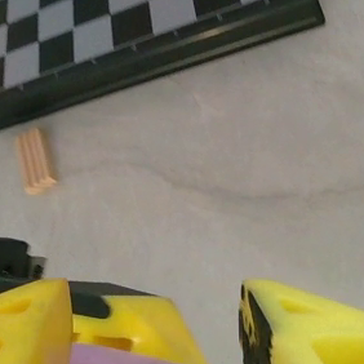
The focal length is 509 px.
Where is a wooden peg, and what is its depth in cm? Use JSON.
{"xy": [37, 158], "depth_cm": 47.2}
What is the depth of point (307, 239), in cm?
35.9
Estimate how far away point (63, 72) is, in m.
0.47
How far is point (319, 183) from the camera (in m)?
0.37
